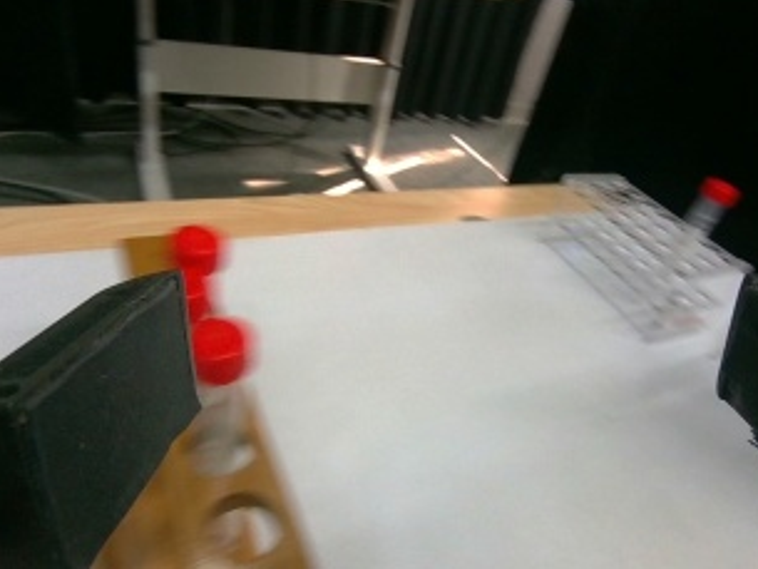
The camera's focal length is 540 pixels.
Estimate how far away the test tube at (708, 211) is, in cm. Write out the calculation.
True size ≈ 4.5 cm
Opposite edges: (696, 234), (725, 182)
Size in the image = √((725 - 696)² + (234 - 182)²) = 60 px
Distance from the camera = focal length · true size / size in the image = 540 · 4.5 / 60 = 40.5 cm
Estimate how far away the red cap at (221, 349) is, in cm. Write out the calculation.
True size ≈ 2.0 cm
Opposite edges: (221, 319), (221, 383)
Size in the image = 383 - 319 = 64 px
Distance from the camera = focal length · true size / size in the image = 540 · 2.0 / 64 = 16.9 cm
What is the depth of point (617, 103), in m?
1.474
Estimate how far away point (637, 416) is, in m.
0.374
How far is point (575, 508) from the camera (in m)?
0.302
